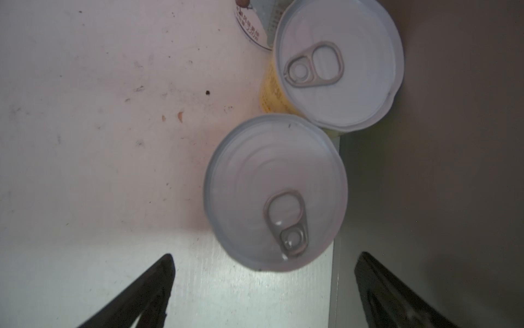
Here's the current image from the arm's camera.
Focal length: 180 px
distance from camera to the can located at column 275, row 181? 3.7 inches, roughly.
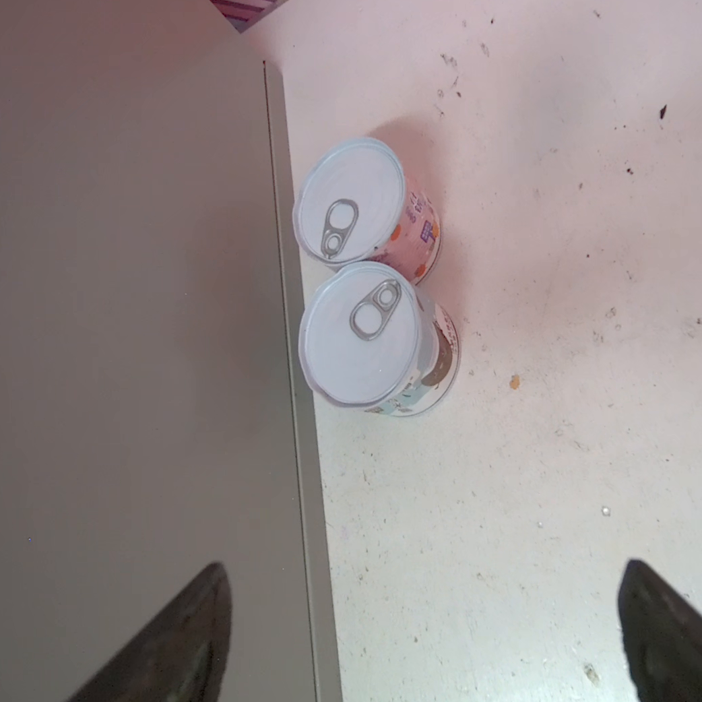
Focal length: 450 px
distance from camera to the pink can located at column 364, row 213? 10.2 inches, roughly.
